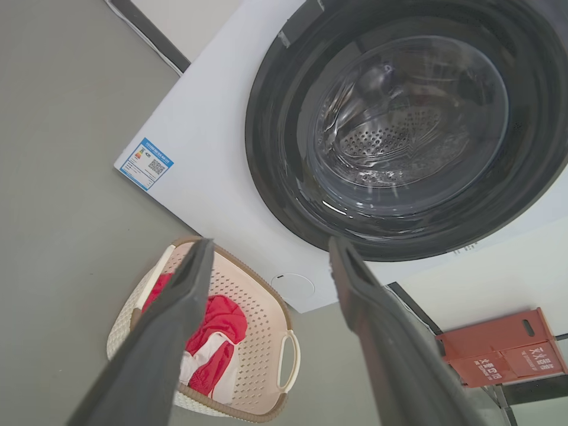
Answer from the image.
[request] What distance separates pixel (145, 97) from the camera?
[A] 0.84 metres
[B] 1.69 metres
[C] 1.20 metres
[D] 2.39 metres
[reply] A
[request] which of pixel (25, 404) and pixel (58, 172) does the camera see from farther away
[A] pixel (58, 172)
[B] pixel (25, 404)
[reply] A
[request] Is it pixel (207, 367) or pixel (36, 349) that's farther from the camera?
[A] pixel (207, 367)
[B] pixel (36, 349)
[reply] A
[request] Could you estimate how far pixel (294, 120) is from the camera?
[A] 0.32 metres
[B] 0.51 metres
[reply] B
